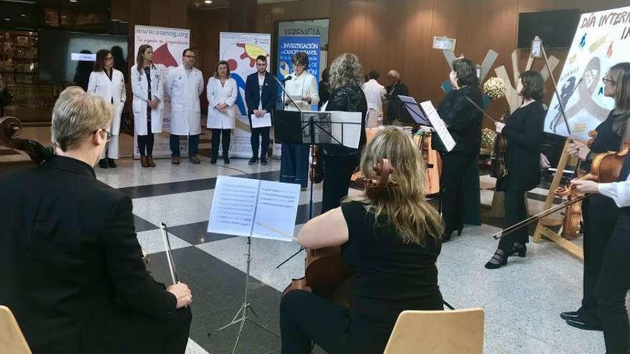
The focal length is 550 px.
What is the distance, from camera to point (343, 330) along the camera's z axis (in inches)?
76.8

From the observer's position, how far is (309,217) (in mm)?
5141

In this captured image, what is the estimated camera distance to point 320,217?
2010mm

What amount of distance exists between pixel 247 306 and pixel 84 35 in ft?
33.9

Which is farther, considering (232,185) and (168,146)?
(168,146)

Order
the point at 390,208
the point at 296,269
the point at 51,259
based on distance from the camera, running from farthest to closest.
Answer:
the point at 296,269, the point at 390,208, the point at 51,259

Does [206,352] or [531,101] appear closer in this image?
[206,352]

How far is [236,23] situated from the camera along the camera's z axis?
376 inches

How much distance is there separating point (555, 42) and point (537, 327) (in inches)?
289

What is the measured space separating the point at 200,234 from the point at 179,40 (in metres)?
4.26

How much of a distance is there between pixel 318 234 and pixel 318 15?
1259 centimetres

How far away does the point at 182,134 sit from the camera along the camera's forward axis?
25.3ft

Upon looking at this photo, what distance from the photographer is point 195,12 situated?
1705 cm

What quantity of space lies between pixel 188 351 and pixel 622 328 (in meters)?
1.98

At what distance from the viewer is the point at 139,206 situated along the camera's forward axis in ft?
17.5

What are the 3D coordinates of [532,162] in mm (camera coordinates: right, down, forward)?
(1527, -101, 3895)

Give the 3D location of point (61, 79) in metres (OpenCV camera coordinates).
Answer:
(-5.27, -2.03, 11.54)

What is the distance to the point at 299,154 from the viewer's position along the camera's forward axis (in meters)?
6.45

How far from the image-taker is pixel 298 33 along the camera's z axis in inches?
574

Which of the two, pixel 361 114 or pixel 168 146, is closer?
pixel 361 114

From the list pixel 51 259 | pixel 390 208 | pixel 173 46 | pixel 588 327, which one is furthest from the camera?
pixel 173 46

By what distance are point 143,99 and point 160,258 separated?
3.88 m

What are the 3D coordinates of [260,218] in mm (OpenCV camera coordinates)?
(-256, 196, 2621)
